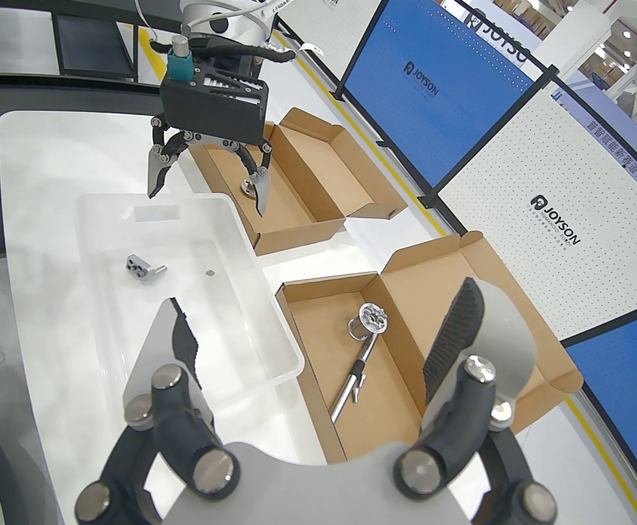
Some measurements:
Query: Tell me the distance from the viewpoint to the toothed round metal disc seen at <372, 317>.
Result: It's roughly 47 centimetres from the lens.
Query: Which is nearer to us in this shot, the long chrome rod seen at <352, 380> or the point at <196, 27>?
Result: That would be the point at <196, 27>.
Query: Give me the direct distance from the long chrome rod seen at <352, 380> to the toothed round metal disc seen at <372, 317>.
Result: About 11 centimetres.
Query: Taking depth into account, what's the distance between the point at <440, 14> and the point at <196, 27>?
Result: Around 256 centimetres.
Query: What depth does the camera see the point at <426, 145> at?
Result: About 218 centimetres.
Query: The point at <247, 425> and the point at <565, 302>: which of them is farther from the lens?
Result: The point at <565, 302>, I'd say.
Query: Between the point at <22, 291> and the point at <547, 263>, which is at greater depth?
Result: The point at <547, 263> is more distant.
